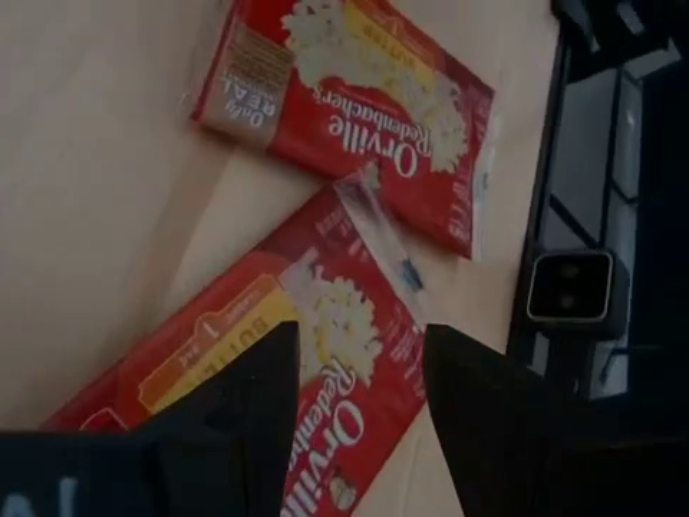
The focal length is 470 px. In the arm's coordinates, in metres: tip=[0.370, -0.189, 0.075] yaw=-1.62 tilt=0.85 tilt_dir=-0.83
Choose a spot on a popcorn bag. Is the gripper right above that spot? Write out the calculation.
Popcorn bag: at (335, 88)
Going straight down, the gripper lands at: (229, 350)
Error right in the image ≈ 0.039 m
Error up in the image ≈ 0.113 m
Image right, in the arm's axes = (cos(yaw), sin(yaw)) = (cos(-1.62), sin(-1.62)) = (-0.049, -0.999)
Image up, in the arm's axes = (-sin(yaw), cos(yaw)) = (0.999, -0.049)
Move = error right × image right + error up × image up = 0.039 × (-0.049, -0.999) + 0.113 × (0.999, -0.049) = (0.111, -0.044) m
Target = tip + move = (0.370, -0.189) + (0.111, -0.044) = (0.481, -0.233) m
Length of the move = √(0.111² + (-0.044)²) = 0.119 m
Lined up (within 0.02 m)? 0.119 ≥ 0.02, so no
